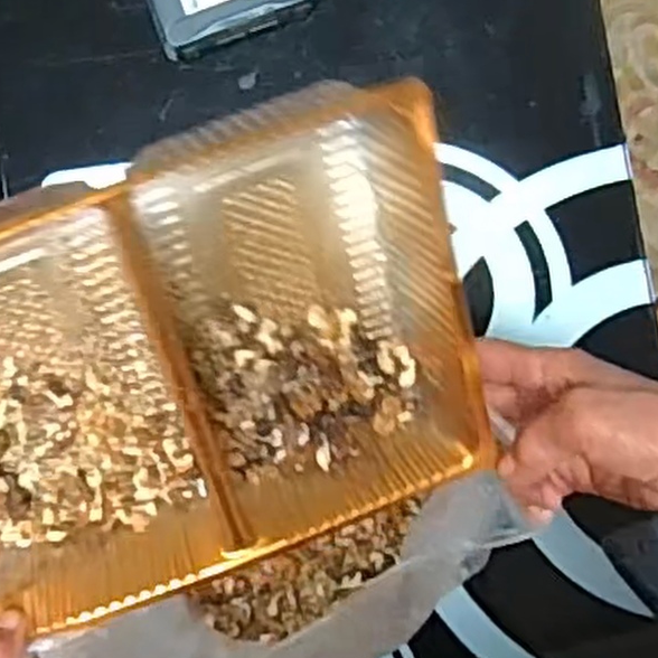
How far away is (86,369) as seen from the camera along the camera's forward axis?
1.486ft

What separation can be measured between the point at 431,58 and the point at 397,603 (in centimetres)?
37.2

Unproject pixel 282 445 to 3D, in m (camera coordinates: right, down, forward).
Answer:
(-0.028, 0.061, 0.500)

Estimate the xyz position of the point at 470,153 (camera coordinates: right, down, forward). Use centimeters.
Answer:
(10.3, -13.2, 66.2)

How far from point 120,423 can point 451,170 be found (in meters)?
0.318

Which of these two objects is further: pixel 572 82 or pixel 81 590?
pixel 572 82

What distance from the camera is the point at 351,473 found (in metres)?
0.503

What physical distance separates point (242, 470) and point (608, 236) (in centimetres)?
33.8

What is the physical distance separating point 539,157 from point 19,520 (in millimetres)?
440

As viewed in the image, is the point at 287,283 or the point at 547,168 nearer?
the point at 287,283

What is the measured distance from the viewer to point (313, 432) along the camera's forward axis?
1.640 feet

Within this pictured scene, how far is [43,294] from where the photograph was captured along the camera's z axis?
16.56 inches

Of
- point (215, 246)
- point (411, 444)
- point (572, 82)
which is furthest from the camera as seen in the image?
point (572, 82)

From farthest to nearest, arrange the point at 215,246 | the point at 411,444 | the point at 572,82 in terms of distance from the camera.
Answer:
the point at 572,82 → the point at 411,444 → the point at 215,246

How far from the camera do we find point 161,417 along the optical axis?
1.581ft

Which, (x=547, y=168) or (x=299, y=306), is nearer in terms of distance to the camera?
(x=299, y=306)

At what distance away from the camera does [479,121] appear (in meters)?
0.664

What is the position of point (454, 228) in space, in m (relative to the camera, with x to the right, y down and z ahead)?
(0.090, -0.077, 0.667)

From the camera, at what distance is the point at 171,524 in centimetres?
49.2

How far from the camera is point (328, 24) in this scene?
2.071ft

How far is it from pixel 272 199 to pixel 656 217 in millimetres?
784

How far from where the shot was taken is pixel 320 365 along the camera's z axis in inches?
19.53

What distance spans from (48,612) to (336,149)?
27.9cm
